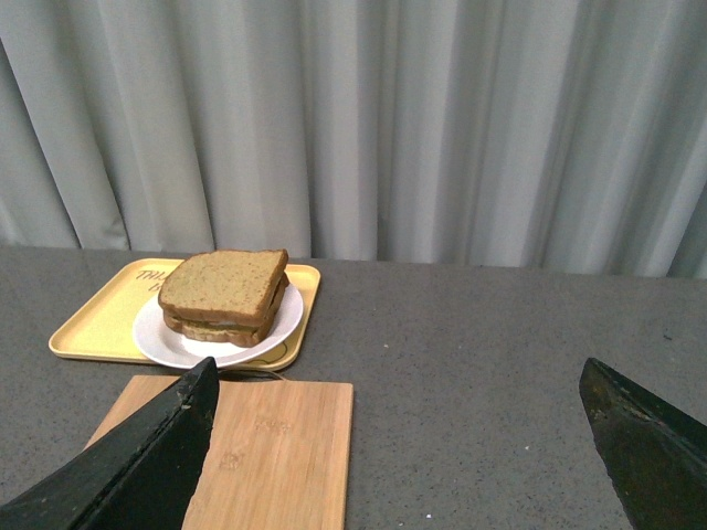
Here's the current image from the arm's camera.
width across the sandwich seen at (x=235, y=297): 0.143 metres
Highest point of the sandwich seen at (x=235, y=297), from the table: 0.091 metres
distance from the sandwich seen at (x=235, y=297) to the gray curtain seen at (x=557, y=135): 0.491 metres
